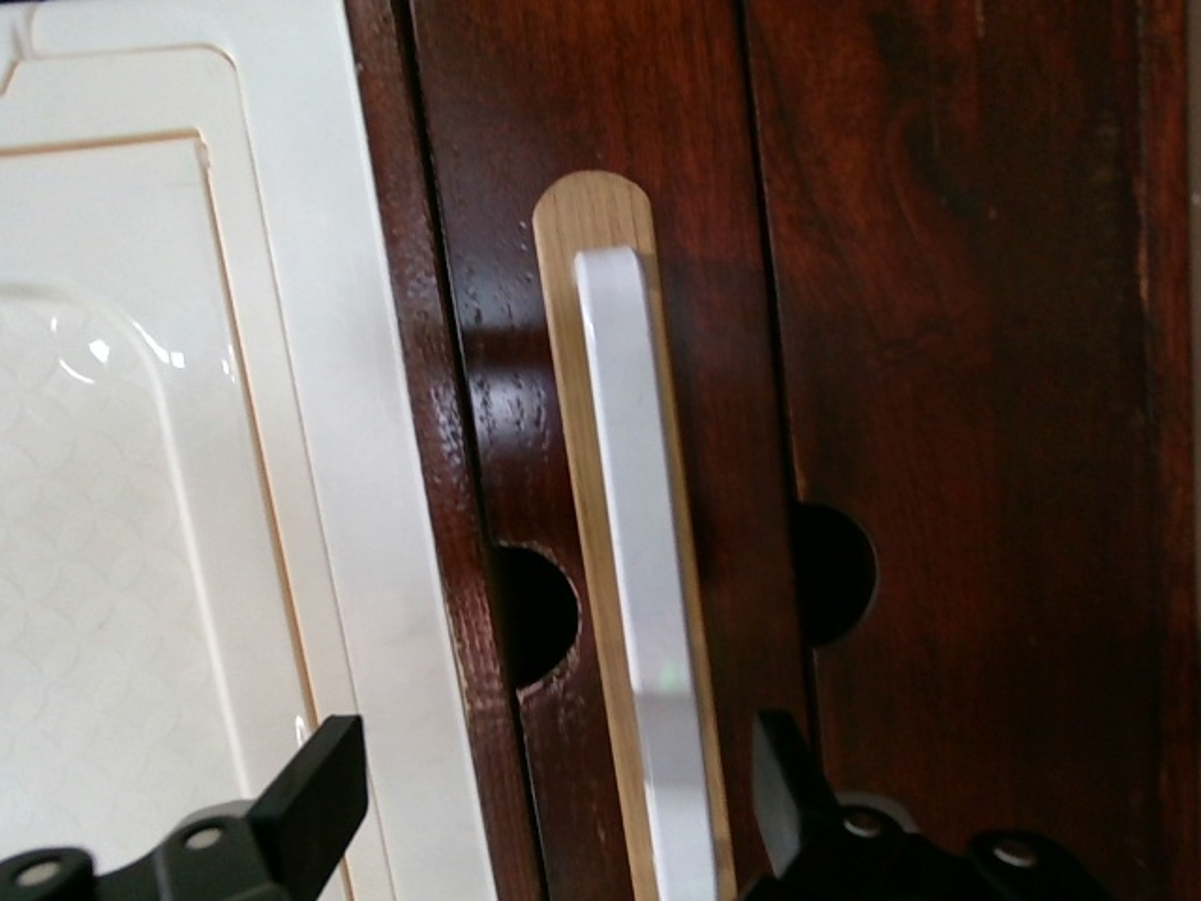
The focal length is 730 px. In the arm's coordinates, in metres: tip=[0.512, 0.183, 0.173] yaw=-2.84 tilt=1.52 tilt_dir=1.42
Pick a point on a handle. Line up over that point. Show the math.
Handle: pixel (638, 565)
Going straight down, the gripper lands at: (648, 680)
Offset right in the image ≈ -0.025 m
Offset up in the image ≈ 0.012 m
Image right, in the arm's axes = (cos(yaw), sin(yaw)) = (cos(-2.84), sin(-2.84)) = (-0.955, -0.297)
Image up, in the arm's axes = (-sin(yaw), cos(yaw)) = (0.297, -0.955)
Move = offset right × image right + offset up × image up = -0.025 × (-0.955, -0.297) + 0.012 × (0.297, -0.955) = (0.027, -0.004) m
Target = tip + move = (0.512, 0.183) + (0.027, -0.004) = (0.539, 0.179) m
Length of the move = √(0.027² + (-0.004)²) = 0.027 m
Lined up already (within 0.02 m)? 0.027 ≥ 0.02, so no
